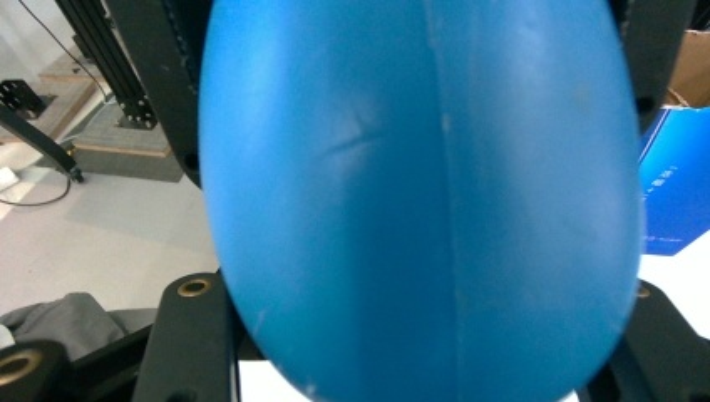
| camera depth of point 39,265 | 112.0 cm |
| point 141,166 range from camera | 137.1 cm |
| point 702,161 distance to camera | 24.6 cm |
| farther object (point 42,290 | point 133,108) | Point 133,108 |
